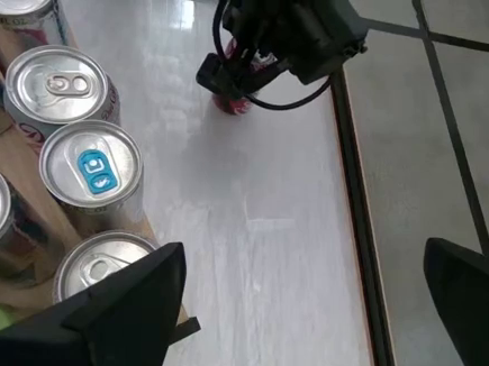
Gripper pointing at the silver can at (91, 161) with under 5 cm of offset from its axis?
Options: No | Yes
No
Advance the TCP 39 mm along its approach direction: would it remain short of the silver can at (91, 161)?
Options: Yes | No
Yes
